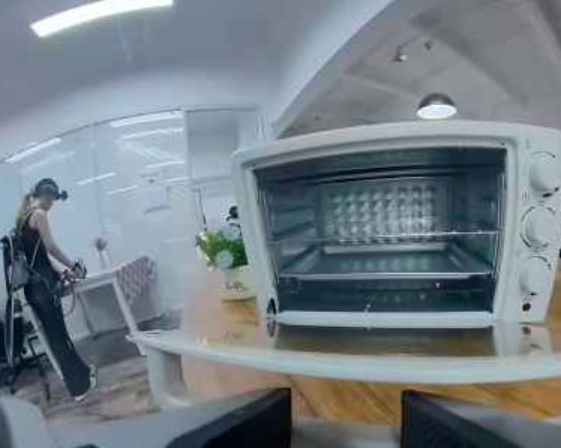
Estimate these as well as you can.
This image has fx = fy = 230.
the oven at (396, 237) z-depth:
449 mm
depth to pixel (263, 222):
336 mm
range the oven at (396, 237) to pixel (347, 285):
202 mm
